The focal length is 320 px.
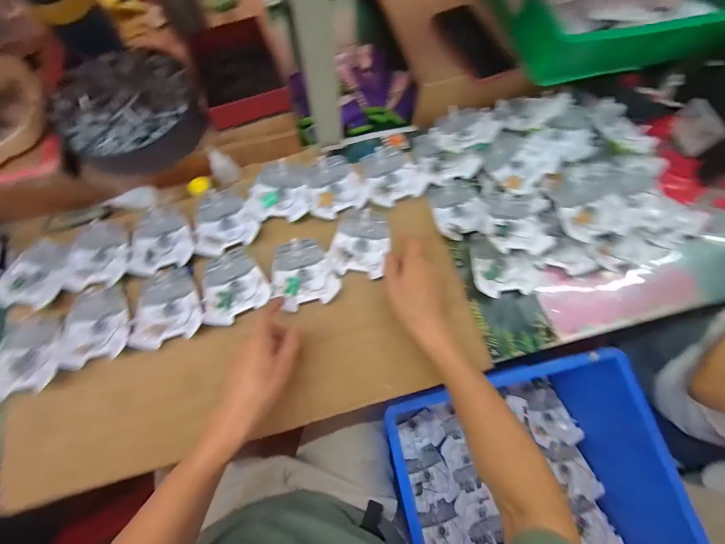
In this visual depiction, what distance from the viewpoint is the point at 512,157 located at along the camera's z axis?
1.777 ft

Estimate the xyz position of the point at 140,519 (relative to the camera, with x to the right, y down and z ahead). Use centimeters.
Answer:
(-22.8, 25.4, 32.5)

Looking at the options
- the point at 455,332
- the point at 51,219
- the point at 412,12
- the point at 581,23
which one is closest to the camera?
the point at 455,332

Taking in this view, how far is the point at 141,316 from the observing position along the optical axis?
1.514 feet

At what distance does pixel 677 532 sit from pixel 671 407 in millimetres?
196

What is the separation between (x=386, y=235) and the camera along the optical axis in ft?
1.669

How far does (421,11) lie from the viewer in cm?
59.1

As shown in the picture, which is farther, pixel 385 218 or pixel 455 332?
pixel 385 218

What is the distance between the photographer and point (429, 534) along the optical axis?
0.624 m

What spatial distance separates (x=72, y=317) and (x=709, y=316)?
1.047m

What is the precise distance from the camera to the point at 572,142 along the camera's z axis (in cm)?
53.9

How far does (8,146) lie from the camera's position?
447 mm

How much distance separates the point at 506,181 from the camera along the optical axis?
1.680ft

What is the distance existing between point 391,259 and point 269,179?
9.66 inches

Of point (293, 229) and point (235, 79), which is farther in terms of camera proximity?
point (235, 79)

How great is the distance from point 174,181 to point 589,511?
3.286 ft

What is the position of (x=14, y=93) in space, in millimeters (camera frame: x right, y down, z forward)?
(-544, -280, 496)

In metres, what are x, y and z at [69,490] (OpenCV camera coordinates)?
(-0.387, 0.289, 0.418)

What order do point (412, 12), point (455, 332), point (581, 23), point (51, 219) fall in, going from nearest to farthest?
point (455, 332), point (581, 23), point (51, 219), point (412, 12)

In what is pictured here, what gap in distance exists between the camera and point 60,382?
1.427ft

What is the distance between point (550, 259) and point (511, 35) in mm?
365

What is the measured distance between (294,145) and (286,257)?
0.217 m

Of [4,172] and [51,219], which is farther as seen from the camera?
[51,219]
